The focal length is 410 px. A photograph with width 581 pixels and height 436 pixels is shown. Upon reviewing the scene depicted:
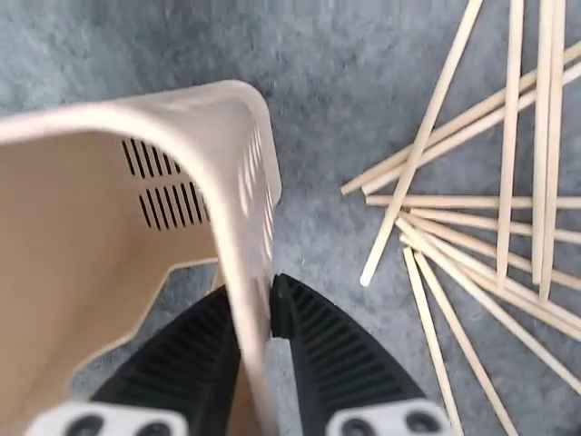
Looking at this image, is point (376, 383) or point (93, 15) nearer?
point (376, 383)

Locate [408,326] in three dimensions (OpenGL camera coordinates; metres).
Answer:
(0.072, -0.067, -0.247)

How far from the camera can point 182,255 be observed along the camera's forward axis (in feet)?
0.780

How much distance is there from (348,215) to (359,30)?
96mm

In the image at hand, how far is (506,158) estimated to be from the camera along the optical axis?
0.718 ft

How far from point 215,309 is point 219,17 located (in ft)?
0.518

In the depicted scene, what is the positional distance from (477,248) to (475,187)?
3.4 cm

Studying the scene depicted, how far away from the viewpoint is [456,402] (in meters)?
0.259

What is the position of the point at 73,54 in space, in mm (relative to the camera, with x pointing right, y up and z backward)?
(-110, 83, -214)

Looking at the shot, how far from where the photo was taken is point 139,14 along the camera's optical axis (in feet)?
0.684

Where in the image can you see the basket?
(243, 163)

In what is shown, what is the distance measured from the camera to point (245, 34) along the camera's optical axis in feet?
0.689

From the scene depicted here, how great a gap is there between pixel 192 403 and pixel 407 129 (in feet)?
0.594

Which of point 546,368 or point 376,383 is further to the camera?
point 546,368

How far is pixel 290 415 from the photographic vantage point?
269 millimetres

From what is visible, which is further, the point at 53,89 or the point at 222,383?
the point at 53,89

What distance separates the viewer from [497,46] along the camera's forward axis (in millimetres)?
209

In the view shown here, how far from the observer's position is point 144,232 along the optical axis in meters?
0.237
